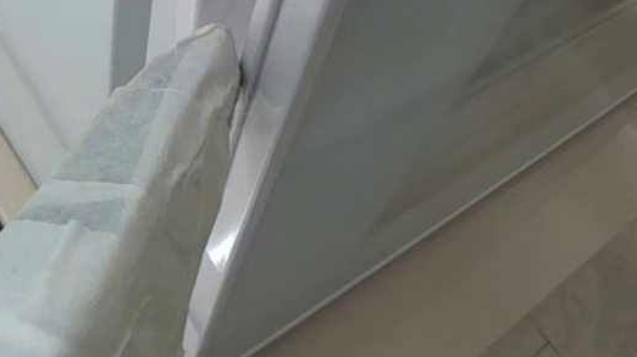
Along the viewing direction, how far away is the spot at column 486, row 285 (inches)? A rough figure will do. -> 14 inches
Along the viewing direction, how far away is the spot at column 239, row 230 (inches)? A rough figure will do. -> 7 inches
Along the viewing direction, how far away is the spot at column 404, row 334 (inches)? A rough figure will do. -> 14 inches
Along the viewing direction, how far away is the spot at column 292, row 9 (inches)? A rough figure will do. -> 5 inches
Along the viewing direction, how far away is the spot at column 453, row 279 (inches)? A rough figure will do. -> 14 inches
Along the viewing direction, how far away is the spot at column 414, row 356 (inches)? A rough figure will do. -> 14 inches
